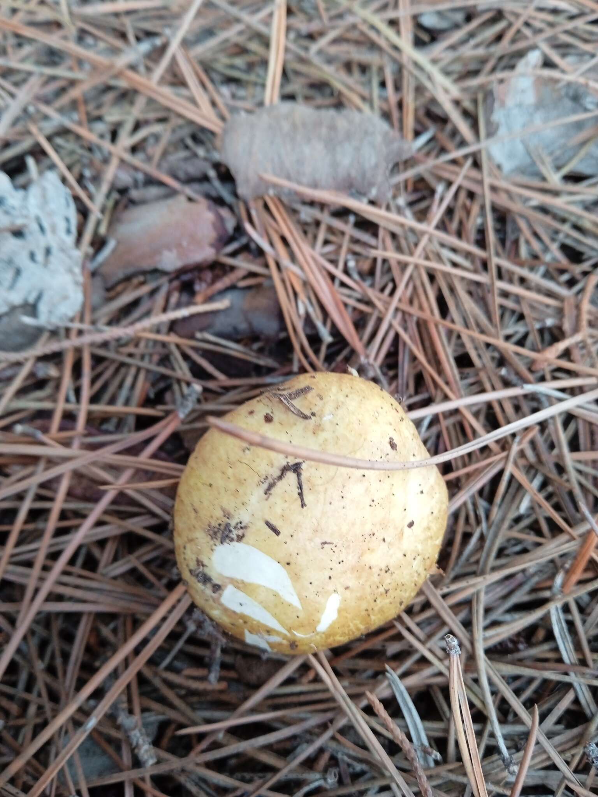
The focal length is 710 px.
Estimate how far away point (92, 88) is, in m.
0.171
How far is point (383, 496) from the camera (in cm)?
13.0
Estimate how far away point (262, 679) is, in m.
0.157
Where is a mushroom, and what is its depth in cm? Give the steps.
Position in the image: (308, 516)
Edges: (220, 624), (402, 409)
Span in the image = √((402 − 220)² + (624 − 409)²) = 282 px
Actual span ≈ 5.2 cm
Distance from the camera = focal length × actual span ÷ span in the image = 710 × 5.2 ÷ 282 = 13.1 cm
